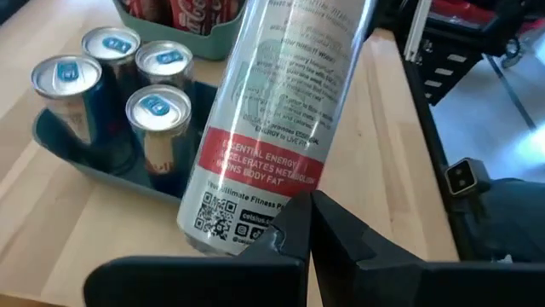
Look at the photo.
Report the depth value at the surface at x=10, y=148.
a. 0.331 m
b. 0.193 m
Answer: a
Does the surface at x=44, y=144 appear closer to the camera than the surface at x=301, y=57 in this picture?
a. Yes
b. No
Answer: b
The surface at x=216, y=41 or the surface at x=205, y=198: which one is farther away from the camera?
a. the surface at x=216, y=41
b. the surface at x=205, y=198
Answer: a
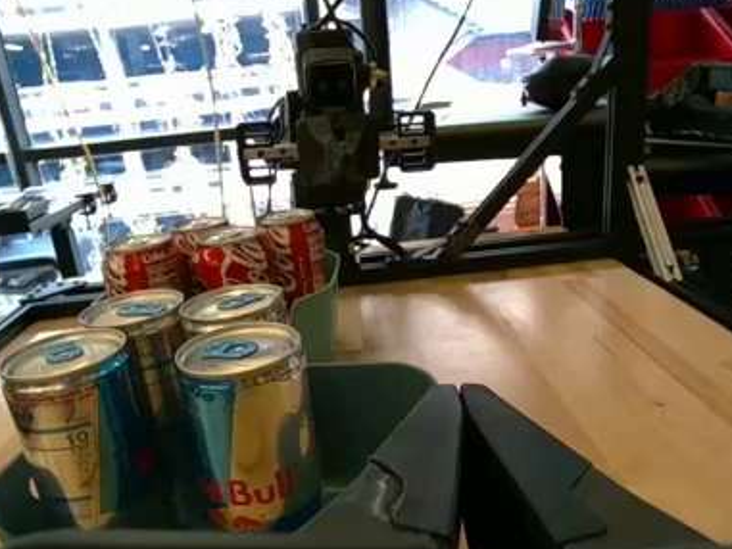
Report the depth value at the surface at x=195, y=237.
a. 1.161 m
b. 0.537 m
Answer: b
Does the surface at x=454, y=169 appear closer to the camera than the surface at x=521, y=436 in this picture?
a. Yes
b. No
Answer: b
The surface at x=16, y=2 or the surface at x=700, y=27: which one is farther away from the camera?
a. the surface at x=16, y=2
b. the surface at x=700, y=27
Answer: a
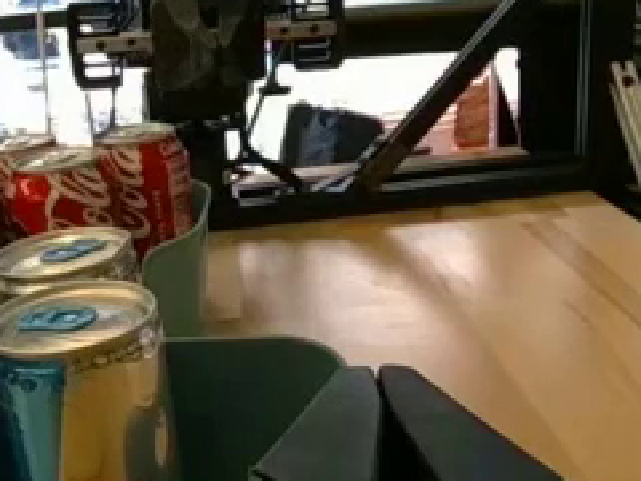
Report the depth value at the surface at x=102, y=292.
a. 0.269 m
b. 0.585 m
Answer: a
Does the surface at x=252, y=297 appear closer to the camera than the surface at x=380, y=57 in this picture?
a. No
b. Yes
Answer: b
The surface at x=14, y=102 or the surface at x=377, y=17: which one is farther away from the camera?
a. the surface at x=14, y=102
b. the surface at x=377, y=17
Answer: a
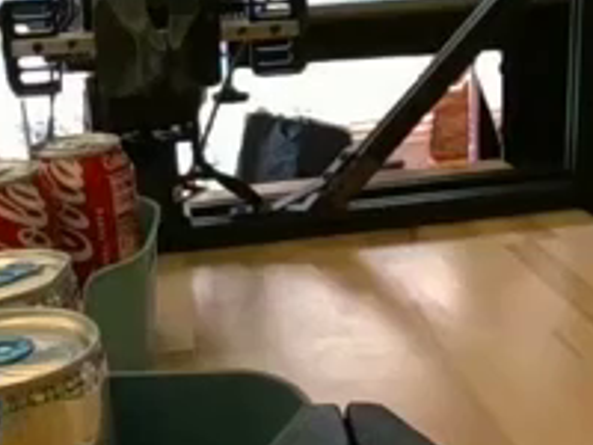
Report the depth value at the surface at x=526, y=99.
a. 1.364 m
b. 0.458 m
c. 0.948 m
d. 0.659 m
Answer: c
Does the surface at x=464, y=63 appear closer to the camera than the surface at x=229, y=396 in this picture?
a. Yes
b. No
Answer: b
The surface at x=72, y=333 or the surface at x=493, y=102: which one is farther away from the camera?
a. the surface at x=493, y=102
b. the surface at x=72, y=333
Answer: a
